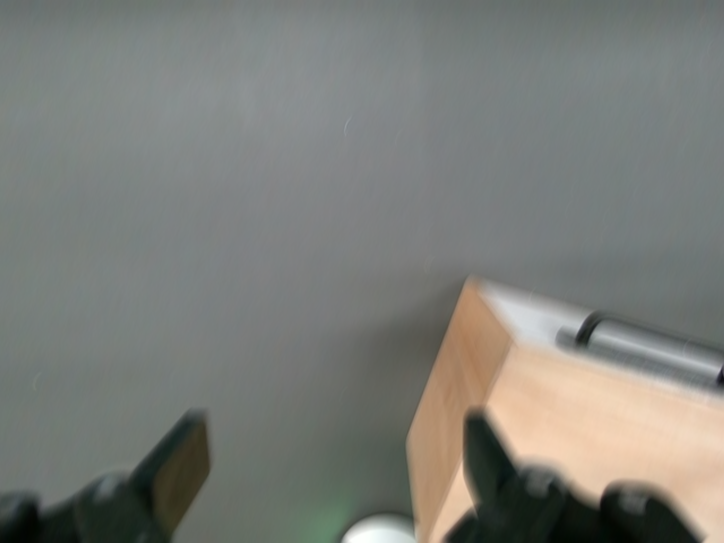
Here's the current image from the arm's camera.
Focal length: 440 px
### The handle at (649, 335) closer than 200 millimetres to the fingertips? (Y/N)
N

